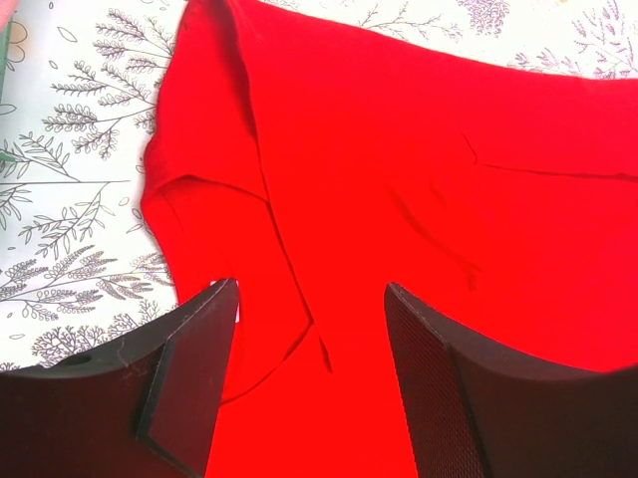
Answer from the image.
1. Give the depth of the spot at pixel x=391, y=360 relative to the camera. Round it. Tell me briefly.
0.29 metres or so.
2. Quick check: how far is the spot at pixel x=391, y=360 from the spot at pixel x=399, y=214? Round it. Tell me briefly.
approx 0.11 metres
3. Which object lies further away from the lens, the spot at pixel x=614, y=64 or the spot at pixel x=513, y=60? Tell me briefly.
the spot at pixel x=614, y=64
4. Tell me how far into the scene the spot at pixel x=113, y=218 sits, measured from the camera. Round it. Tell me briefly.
Around 0.22 metres.
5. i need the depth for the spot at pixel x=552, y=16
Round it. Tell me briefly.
Close to 0.35 metres.
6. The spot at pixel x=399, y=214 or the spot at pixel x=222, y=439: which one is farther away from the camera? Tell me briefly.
The spot at pixel x=399, y=214, by depth.
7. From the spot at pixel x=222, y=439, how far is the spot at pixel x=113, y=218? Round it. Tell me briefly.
Roughly 0.15 metres in a straight line.
